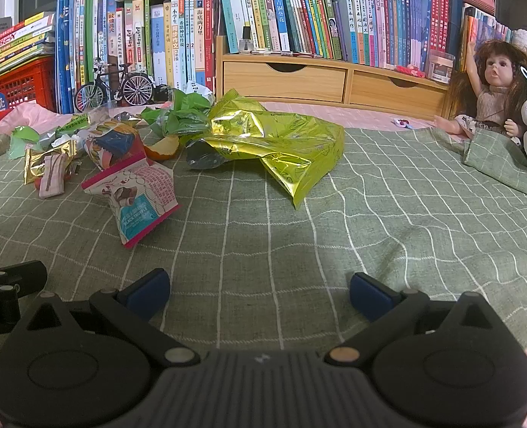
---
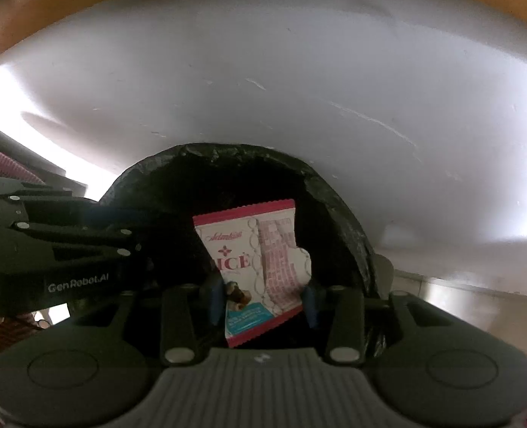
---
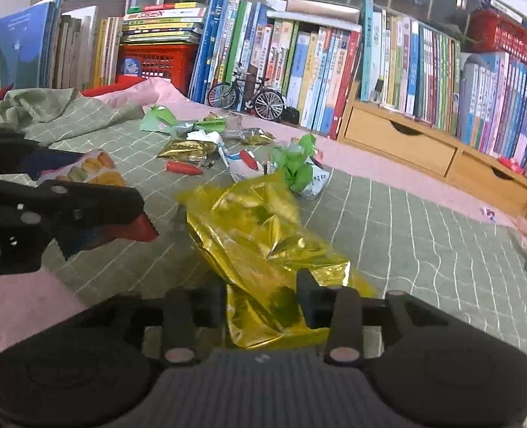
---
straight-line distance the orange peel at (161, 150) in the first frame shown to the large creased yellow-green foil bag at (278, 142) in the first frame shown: 11.9cm
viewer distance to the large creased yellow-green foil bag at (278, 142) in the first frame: 23.1cm
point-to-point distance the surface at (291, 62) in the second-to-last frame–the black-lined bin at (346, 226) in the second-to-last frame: 12.6cm
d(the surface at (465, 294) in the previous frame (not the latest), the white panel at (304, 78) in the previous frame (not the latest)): 59.5cm
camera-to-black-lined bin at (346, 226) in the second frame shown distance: 20.4cm
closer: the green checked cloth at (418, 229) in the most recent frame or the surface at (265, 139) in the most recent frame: the green checked cloth at (418, 229) in the most recent frame
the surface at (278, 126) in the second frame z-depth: 18.4cm
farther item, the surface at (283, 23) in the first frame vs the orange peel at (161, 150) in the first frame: the surface at (283, 23) in the first frame
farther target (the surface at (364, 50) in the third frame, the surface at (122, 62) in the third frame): the surface at (122, 62) in the third frame
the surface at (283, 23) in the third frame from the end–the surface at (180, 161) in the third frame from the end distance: 40.1cm
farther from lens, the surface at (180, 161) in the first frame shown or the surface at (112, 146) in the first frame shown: the surface at (180, 161) in the first frame shown
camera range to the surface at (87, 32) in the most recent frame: 44.6cm
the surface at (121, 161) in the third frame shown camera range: 31.9cm
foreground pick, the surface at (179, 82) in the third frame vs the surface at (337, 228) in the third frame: the surface at (337, 228) in the third frame
